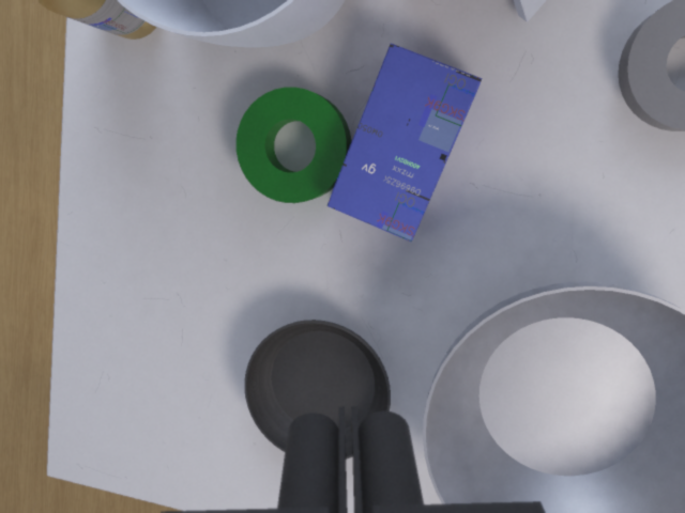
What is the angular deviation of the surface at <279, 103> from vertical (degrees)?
90°.
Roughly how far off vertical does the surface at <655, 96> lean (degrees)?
90°.
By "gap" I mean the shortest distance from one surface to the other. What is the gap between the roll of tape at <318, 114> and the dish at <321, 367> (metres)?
0.07 m.
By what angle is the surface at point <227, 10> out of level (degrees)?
0°.
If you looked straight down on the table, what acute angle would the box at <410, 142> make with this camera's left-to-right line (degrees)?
68°.
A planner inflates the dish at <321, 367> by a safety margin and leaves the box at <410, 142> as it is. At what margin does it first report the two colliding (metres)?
0.07 m.
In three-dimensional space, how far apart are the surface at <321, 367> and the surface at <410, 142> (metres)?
0.16 m.
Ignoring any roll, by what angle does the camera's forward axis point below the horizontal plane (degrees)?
76°.
